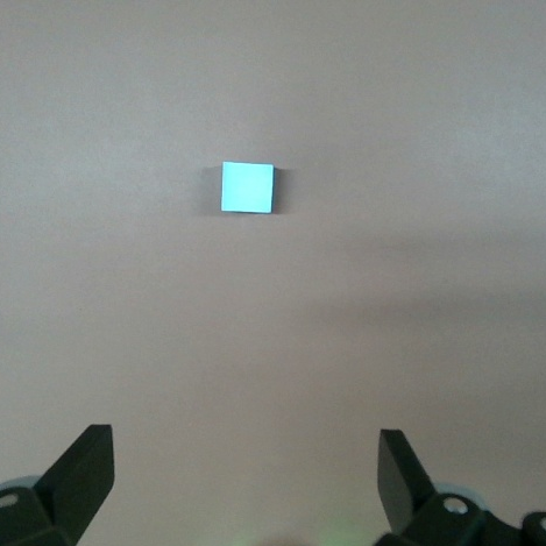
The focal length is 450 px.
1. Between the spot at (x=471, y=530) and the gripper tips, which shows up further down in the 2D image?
The spot at (x=471, y=530) is further down in the 2D image.
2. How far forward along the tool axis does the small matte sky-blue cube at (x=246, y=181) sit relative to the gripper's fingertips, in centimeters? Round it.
The small matte sky-blue cube at (x=246, y=181) is 41 cm ahead.
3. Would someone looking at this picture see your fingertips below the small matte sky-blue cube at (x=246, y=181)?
Yes.
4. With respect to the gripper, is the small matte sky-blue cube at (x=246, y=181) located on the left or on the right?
My answer: left.
